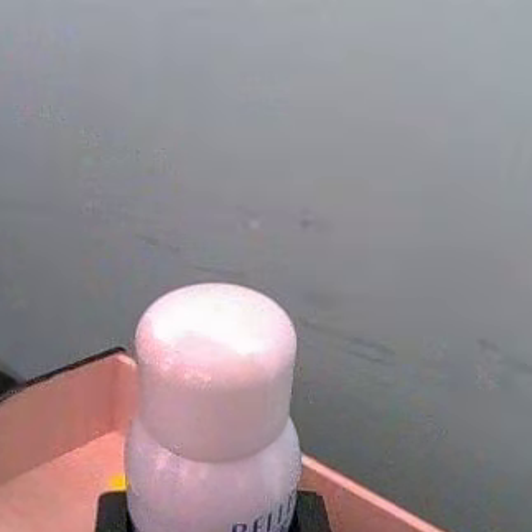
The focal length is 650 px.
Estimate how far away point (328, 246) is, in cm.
36.2
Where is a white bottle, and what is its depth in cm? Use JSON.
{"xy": [211, 447], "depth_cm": 12.9}
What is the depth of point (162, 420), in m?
0.132
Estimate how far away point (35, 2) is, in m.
0.460
